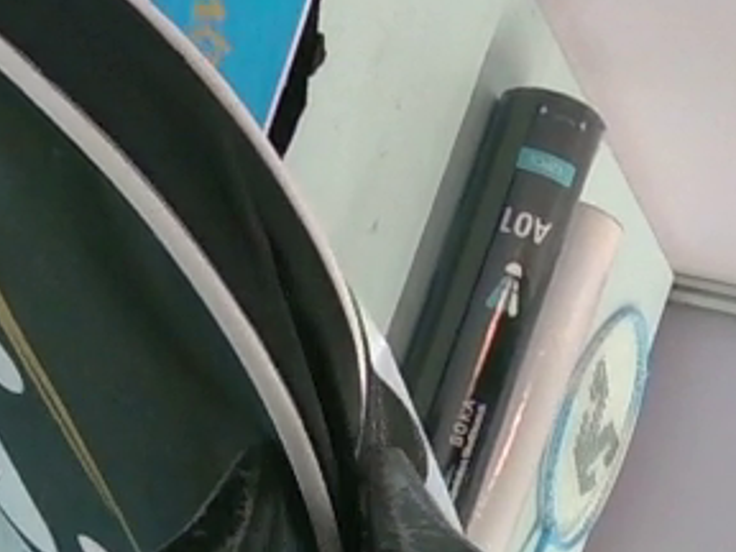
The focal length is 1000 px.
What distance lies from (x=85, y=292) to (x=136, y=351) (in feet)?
0.040

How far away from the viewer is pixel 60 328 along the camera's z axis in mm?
167

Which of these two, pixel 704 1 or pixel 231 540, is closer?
pixel 231 540

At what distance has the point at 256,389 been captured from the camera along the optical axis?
133 mm

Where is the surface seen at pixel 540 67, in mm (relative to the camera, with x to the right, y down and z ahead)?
(114, -137, 679)

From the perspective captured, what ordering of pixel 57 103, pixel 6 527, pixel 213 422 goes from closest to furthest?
pixel 57 103 → pixel 213 422 → pixel 6 527

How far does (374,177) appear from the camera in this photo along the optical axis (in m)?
0.534

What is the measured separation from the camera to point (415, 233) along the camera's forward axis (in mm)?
584

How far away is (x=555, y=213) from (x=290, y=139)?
205 mm

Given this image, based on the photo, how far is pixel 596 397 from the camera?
0.914 metres

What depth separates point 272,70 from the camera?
0.420 metres

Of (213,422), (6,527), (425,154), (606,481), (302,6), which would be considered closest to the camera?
(213,422)

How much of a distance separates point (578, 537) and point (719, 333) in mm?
289

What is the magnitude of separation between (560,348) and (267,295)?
53.2 cm

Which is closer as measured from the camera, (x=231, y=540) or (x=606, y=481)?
(x=231, y=540)

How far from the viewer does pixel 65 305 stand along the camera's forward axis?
161 millimetres

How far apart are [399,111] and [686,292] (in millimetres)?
654

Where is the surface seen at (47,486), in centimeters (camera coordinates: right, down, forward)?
(-7.3, 4.8, 22.2)

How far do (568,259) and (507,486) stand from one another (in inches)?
5.95

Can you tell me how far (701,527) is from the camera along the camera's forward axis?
1018 millimetres

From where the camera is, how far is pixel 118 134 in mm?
127

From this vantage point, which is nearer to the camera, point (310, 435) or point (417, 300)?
point (310, 435)

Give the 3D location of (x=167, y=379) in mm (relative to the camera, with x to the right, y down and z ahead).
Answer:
(-31, 16, 151)
